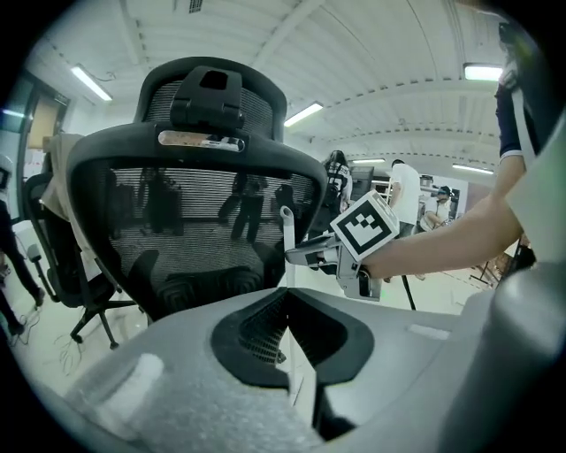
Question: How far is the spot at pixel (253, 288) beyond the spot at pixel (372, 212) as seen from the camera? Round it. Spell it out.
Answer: Nineteen centimetres.

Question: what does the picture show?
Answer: a fisheye view of a black mesh office chair in a white room, with someone's arm beside a device carrying a black-and-white square marker.

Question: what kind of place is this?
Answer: a bright indoor workspace

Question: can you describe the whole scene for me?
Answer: a black mesh chair back fills much of the view, with grey and black gripper parts in the foreground. an arm reaches in from the right next to a device with a black-and-white marker on it. behind that, several people are around a white room with long ceiling lights and another office chair on the left.

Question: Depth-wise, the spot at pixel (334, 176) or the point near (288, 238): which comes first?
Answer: The point near (288, 238).

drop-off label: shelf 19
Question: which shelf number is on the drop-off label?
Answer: shelf 19

